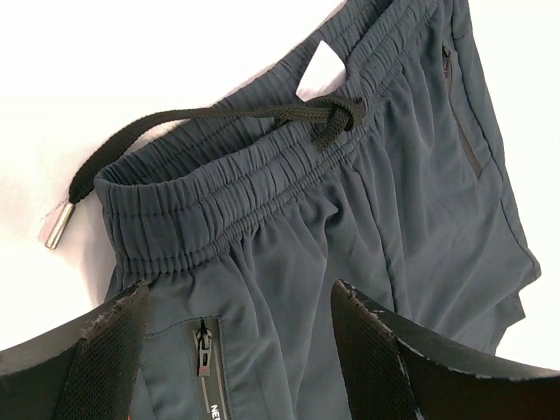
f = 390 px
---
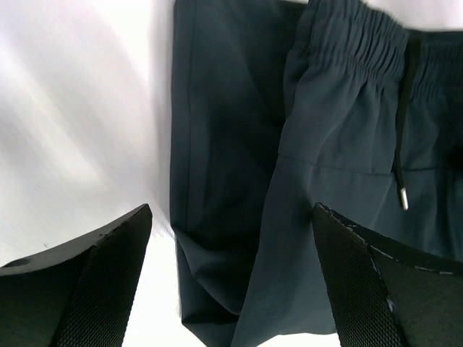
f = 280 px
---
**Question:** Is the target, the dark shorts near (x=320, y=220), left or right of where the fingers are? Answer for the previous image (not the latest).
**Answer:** right

